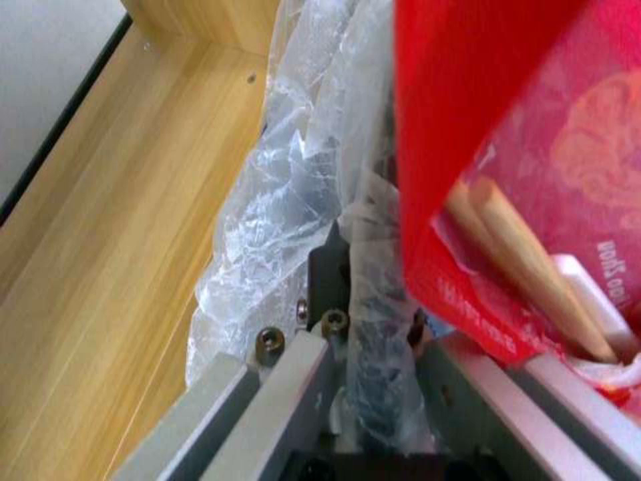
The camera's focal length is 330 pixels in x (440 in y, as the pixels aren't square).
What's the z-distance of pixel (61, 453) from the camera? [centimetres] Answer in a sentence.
Pixel (61, 453) has a depth from the camera of 34.5 cm.
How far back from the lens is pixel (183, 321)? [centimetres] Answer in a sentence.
Along the camera's viewing axis, pixel (183, 321) is 36.5 cm out.
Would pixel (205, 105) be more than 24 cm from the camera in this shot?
yep
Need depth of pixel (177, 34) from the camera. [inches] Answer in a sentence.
Pixel (177, 34) lies at roughly 21.0 in from the camera.
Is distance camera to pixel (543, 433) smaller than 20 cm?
yep
